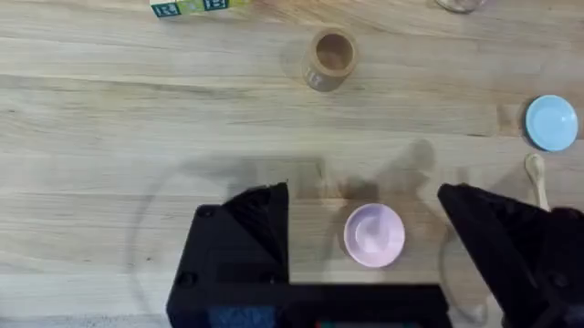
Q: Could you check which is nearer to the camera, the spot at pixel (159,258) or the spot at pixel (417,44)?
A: Looks like the spot at pixel (159,258).
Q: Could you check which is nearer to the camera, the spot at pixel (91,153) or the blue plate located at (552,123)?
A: Looks like the spot at pixel (91,153).
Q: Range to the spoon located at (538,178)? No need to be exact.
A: Around 18 inches.
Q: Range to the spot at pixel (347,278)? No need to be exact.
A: Its depth is about 17 inches.
